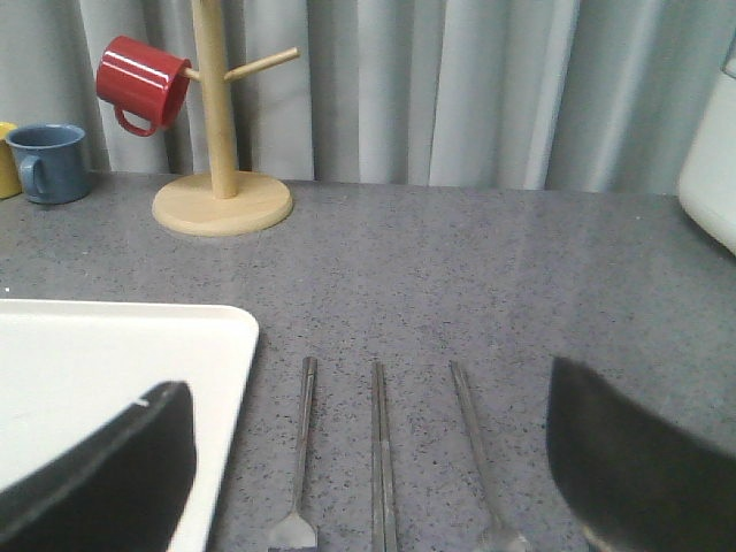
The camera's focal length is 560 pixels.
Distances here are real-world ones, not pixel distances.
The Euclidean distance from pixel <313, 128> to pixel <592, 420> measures 62.4 centimeters.
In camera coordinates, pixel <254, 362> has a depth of 40.8 centimeters.
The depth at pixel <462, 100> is 65.3 centimeters.
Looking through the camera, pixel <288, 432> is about 35.4 centimeters away.
